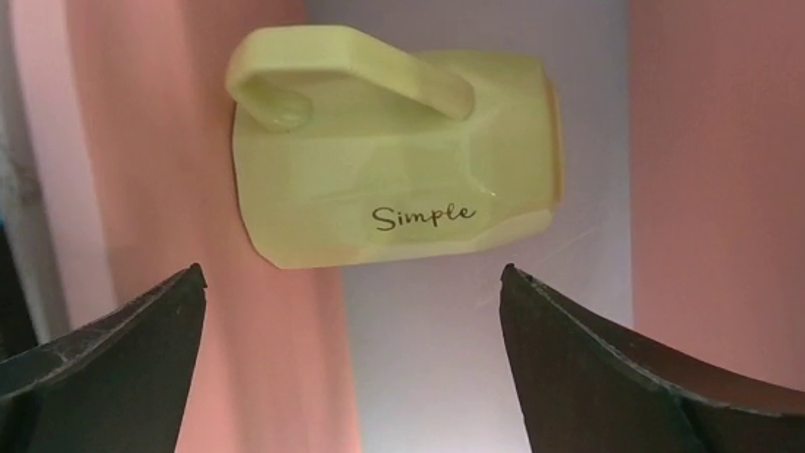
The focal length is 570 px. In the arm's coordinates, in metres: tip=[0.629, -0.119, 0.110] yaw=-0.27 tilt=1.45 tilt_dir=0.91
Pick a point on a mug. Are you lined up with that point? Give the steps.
Mug: at (389, 146)
Spot straight below the gripper: (173, 288)
Error right in the picture ~ 0.031 m
Error up in the picture ~ 0.048 m
Picture right, in the arm's axes = (cos(yaw), sin(yaw)) = (cos(-0.27), sin(-0.27)) = (0.964, -0.267)
Picture up, in the arm's axes = (-sin(yaw), cos(yaw)) = (0.267, 0.964)
Move = error right * picture right + error up * picture up = 0.031 * (0.964, -0.267) + 0.048 * (0.267, 0.964) = (0.043, 0.038) m
Goal = tip + move = (0.629, -0.119) + (0.043, 0.038) = (0.672, -0.081) m
Length of the move = sqrt(0.043**2 + 0.038**2) = 0.057 m
Lined up (within 0.02 m)? 0.057 >= 0.02, so no
